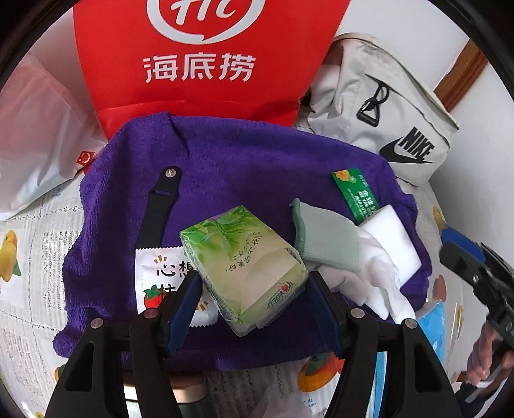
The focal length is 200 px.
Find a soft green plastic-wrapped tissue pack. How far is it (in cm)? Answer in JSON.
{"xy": [252, 273], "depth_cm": 10.4}
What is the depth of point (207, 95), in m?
0.152
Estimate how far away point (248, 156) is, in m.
0.200
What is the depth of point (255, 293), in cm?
9.5
